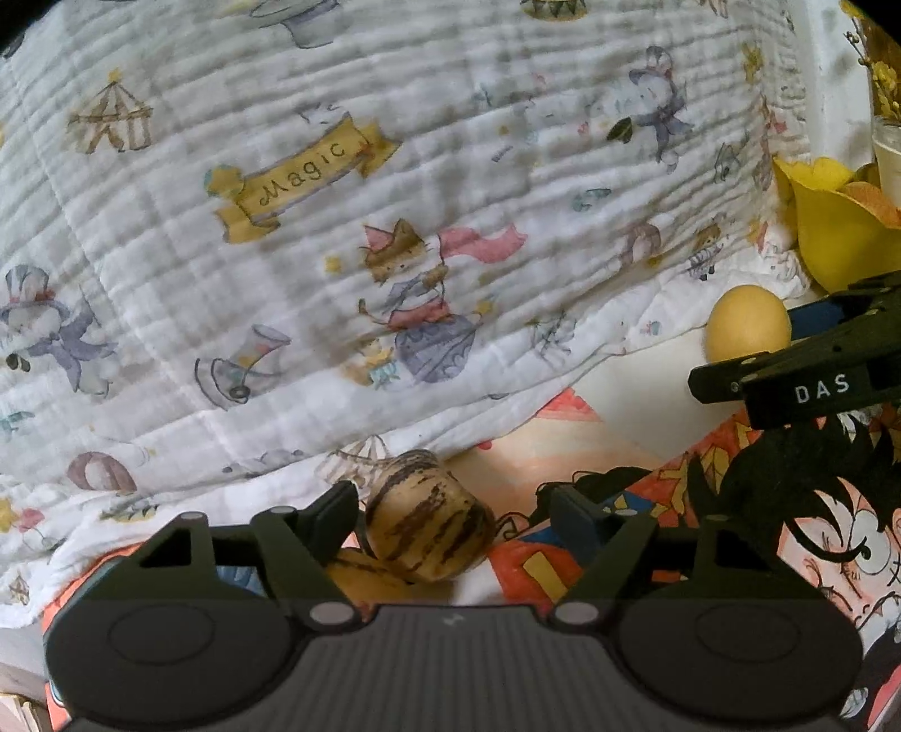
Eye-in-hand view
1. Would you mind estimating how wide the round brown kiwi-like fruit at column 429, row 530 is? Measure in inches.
The real width of the round brown kiwi-like fruit at column 429, row 530 is roughly 1.9 in.
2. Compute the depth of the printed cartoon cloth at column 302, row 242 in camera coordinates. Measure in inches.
The range from the camera to the printed cartoon cloth at column 302, row 242 is 5.6 in.
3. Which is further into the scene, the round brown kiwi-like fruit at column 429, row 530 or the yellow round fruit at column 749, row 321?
Comparing the round brown kiwi-like fruit at column 429, row 530 with the yellow round fruit at column 749, row 321, the object at greater depth is the yellow round fruit.
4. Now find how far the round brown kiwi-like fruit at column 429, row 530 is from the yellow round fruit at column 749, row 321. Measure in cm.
Taking depth into account, the yellow round fruit at column 749, row 321 and the round brown kiwi-like fruit at column 429, row 530 are 19.0 cm apart.
